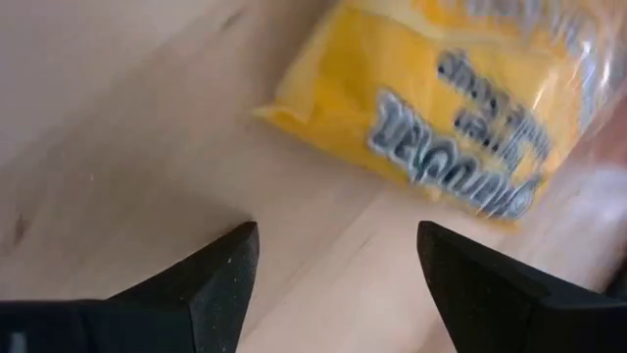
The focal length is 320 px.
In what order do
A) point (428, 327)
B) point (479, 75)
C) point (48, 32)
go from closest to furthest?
point (48, 32) → point (479, 75) → point (428, 327)

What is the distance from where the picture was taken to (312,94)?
82 millimetres

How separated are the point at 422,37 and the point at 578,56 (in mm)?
78

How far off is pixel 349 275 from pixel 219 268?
80 mm

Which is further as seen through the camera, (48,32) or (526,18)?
(526,18)

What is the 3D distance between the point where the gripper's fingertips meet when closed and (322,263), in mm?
26

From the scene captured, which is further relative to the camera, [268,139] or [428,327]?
[428,327]

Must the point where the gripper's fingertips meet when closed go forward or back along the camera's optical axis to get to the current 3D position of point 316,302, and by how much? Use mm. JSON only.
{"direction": "forward", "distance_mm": 23}

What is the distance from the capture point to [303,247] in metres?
0.12

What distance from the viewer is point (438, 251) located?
0.297 ft

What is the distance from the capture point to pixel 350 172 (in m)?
0.12

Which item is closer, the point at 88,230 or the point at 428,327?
the point at 88,230

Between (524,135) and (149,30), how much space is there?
4.66 inches

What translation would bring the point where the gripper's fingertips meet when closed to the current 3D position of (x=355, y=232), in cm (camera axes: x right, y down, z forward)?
(0.8, 0.4, 2.5)

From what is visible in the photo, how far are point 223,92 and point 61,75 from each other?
1.47 inches

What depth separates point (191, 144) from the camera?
0.295ft

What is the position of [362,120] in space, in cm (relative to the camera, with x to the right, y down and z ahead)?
(1.3, -1.5, 8.1)

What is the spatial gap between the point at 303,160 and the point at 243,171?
0.02 metres

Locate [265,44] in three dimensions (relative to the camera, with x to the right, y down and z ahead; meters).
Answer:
(-0.013, -0.040, 0.094)

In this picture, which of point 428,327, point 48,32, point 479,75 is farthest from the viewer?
point 428,327

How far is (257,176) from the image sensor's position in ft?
0.34

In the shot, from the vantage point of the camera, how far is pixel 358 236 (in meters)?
0.14

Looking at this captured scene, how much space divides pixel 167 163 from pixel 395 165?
0.06 m

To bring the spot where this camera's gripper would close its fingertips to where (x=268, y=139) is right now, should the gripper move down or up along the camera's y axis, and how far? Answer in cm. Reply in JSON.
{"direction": "up", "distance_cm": 3.1}

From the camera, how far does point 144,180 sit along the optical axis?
0.09 m

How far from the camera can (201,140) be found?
0.299ft

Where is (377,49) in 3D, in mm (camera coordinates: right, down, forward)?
(16, -32, 78)
